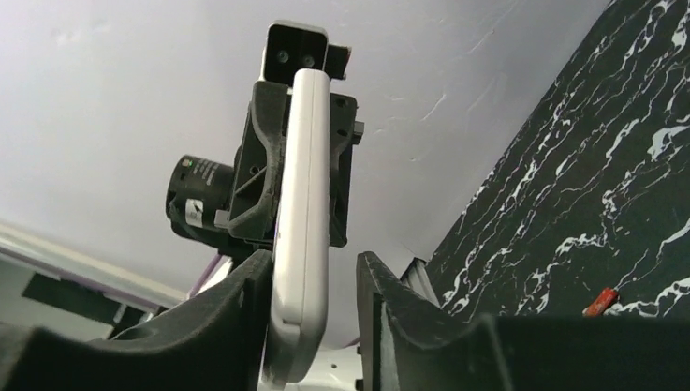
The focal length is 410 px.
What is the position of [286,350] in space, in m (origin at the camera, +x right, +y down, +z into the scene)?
(-0.017, 0.044, 0.114)

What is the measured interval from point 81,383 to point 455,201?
2.477 feet

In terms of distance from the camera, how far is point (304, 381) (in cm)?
48.3

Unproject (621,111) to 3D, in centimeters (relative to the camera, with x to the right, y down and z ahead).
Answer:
(34.6, -10.5, 51.6)

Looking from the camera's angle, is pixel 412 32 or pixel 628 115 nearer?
pixel 628 115

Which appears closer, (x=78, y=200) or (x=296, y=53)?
(x=296, y=53)

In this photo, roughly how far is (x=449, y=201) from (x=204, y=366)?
0.730m

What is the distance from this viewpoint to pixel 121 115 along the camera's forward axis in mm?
668

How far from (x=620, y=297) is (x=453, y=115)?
1.289ft

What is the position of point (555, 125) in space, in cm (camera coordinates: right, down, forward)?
(31.7, -10.5, 62.1)

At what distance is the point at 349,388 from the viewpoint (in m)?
0.469

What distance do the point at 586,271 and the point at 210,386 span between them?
486 mm

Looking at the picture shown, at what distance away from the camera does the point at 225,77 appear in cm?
65.7

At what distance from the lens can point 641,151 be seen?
0.462 metres

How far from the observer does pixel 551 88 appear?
2.198 feet

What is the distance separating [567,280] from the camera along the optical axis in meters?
0.470

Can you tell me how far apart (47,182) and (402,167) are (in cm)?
63.2

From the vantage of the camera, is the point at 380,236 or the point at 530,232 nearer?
the point at 530,232

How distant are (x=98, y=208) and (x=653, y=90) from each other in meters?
0.861

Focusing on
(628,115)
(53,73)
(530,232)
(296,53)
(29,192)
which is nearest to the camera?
(296,53)

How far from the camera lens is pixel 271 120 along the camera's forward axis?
231 mm

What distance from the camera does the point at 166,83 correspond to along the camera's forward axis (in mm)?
654

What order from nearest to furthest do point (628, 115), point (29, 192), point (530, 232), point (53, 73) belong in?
1. point (628, 115)
2. point (530, 232)
3. point (53, 73)
4. point (29, 192)
